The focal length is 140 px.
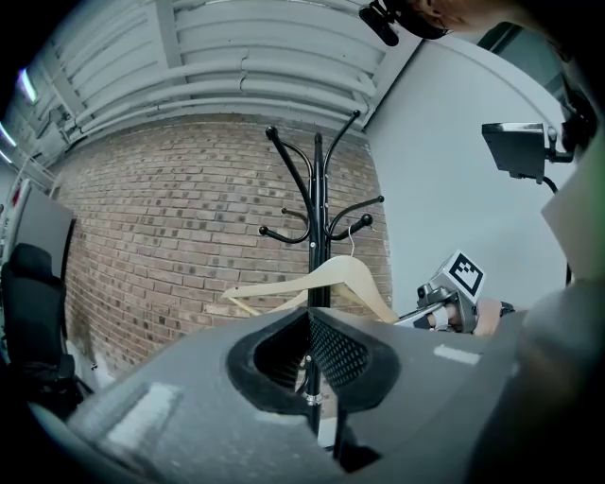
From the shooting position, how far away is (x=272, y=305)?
0.629 meters

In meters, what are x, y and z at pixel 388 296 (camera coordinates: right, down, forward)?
(0.522, 0.348, 0.772)

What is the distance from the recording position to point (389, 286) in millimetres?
788

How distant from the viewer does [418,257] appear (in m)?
0.646

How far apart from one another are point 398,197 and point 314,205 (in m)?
0.781

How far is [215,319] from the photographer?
55.0cm

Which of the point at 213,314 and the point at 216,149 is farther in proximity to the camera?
the point at 216,149

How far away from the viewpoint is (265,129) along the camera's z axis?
2.947 feet

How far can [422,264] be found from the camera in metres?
0.616

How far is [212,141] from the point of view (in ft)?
2.546

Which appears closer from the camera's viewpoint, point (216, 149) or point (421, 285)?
point (421, 285)

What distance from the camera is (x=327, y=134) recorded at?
1.023 meters

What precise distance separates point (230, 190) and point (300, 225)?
439 millimetres

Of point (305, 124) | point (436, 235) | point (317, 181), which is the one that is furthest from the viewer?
point (305, 124)

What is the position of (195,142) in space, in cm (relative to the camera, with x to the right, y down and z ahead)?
(-77.2, -69.4, 74.7)

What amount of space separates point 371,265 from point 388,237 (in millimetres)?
247

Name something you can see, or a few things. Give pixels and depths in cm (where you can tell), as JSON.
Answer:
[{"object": "hanger", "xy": [345, 277]}, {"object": "rack", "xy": [317, 218], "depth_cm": 31.7}]

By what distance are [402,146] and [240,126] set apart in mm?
1174
